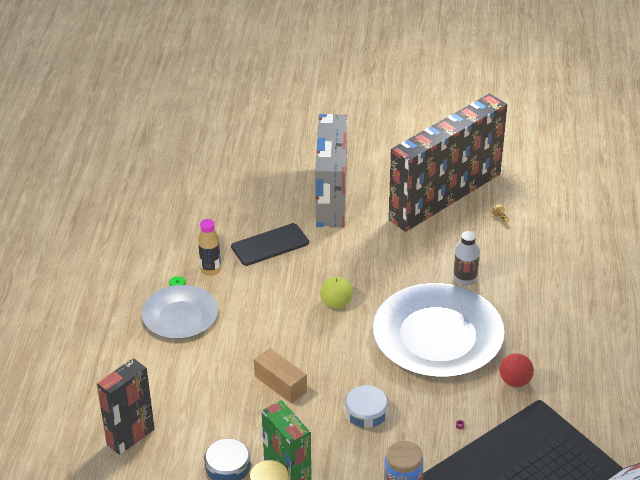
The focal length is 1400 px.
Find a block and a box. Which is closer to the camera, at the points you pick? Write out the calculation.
Block: pixel (280, 375), depth ~ 270.9 cm
Box: pixel (331, 170), depth ~ 300.7 cm
Depths: 270.9 < 300.7
Closer: block
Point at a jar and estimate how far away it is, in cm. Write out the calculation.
Pixel: (403, 462)
Edge pixels: (385, 460), (423, 460)
Size in the image = 423 - 385 = 38 px
Real size ~ 6.6 cm
Distance from the camera = focal length * real size / size in the image = 1400 * 6.6 / 38 = 243.2 cm
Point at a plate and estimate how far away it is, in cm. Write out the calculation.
Pixel: (438, 329)
Edge pixels: (373, 329), (503, 329)
Size in the image = 503 - 373 = 130 px
Real size ~ 26.3 cm
Distance from the camera = focal length * real size / size in the image = 1400 * 26.3 / 130 = 283.2 cm
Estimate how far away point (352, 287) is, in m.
2.965
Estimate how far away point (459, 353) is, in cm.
281.3
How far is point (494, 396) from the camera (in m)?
2.731
